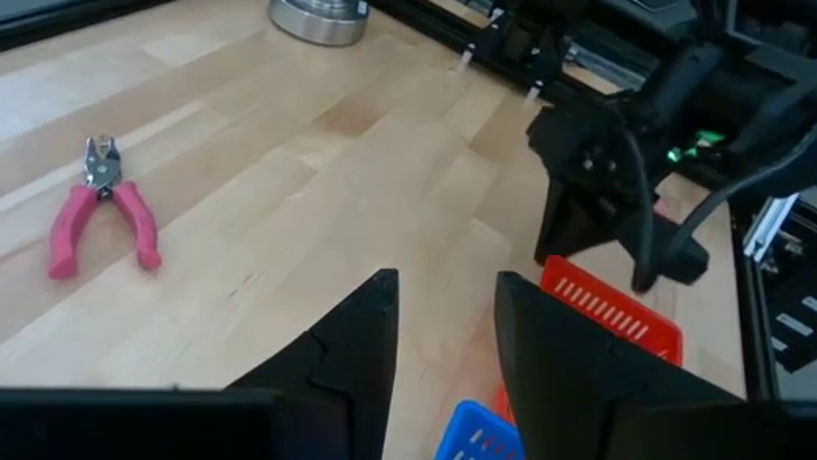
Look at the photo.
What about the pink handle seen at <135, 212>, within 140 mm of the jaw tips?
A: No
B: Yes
A
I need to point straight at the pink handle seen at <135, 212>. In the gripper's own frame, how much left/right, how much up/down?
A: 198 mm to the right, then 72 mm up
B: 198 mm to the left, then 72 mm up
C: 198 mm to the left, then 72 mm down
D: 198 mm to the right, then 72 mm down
C
